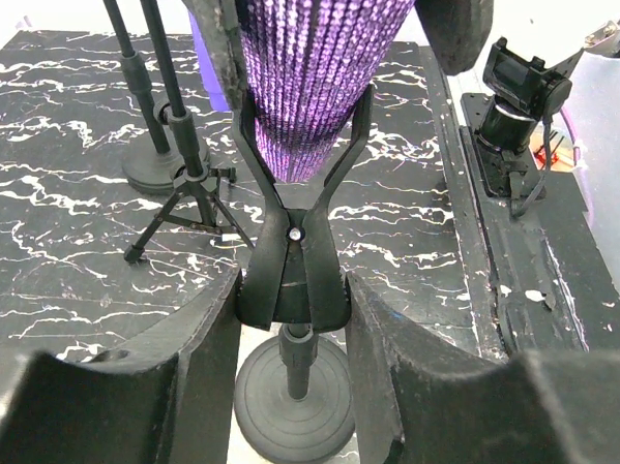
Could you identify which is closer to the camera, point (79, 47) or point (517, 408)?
point (517, 408)

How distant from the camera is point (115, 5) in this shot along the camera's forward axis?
353 millimetres

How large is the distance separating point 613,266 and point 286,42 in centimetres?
49.5

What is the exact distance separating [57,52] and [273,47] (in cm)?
75.5

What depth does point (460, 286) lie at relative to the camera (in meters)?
0.42

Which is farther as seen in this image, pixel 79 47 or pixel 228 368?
pixel 79 47

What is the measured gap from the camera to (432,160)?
528mm

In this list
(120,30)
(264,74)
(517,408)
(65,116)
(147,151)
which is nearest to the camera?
(517,408)

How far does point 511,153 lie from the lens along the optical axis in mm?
527

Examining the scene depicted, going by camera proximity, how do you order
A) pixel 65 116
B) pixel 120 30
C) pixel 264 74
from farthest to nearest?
1. pixel 65 116
2. pixel 120 30
3. pixel 264 74

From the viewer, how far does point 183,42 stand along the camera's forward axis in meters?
0.68

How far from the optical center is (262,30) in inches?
3.13

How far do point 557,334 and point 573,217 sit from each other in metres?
0.16

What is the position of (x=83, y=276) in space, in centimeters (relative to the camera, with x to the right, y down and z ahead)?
(-23.7, 4.7, 41.4)

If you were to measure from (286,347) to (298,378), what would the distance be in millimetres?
61

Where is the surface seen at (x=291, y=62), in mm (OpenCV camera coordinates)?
(-4, -36, 85)

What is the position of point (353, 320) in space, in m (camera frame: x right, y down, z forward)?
(0.011, 0.022, 0.101)

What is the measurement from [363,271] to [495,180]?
0.711 ft

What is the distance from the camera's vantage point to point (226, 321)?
9.4 centimetres

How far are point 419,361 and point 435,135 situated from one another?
534 millimetres

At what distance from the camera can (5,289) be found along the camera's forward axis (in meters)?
0.40

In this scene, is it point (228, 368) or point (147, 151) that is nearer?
point (228, 368)

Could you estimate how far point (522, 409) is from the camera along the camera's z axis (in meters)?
0.03
